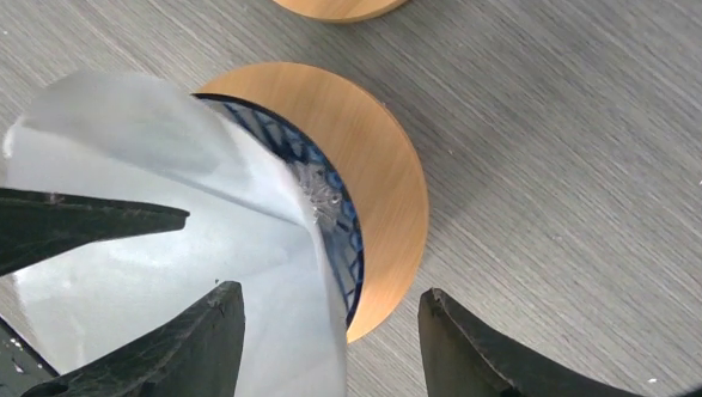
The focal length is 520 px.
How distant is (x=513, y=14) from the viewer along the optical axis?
0.267 metres

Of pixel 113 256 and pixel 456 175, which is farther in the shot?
pixel 456 175

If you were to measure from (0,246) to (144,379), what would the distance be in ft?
0.128

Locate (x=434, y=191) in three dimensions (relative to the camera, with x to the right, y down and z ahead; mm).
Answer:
(46, -3, 289)

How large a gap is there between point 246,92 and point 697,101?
0.213 m

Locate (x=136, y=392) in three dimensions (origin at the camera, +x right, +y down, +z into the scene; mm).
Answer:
(-31, 28, 71)

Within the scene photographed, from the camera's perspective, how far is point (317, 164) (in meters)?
0.146

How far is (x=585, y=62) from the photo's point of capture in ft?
0.860

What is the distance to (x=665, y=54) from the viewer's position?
25.4 cm

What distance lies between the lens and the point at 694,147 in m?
0.256

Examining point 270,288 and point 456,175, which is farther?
point 456,175

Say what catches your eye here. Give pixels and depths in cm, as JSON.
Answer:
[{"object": "white paper coffee filter", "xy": [140, 168], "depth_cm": 13.7}, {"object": "blue ribbed dripper", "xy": [340, 228], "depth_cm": 14.8}]

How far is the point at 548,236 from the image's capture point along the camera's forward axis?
0.912 ft

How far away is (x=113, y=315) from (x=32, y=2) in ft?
0.899

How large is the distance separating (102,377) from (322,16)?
221mm

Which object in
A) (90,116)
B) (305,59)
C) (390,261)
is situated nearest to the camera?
(90,116)

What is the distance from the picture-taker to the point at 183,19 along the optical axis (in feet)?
1.010

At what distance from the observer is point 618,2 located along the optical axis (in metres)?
0.255
